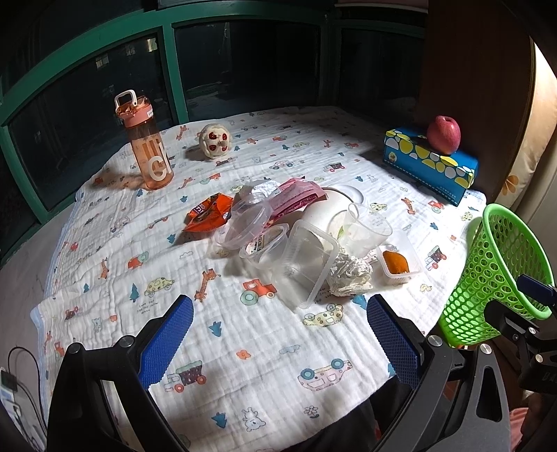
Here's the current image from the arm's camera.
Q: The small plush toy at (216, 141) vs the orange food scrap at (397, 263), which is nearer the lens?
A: the orange food scrap
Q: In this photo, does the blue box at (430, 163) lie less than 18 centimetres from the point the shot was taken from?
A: no
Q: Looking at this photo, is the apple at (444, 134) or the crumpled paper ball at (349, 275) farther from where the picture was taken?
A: the apple
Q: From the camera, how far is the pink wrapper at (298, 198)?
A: about 27.8 centimetres
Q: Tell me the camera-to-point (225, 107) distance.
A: about 61.6 centimetres
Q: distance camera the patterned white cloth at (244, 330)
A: about 22.3 centimetres
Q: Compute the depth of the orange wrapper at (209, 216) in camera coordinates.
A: about 29.3 centimetres
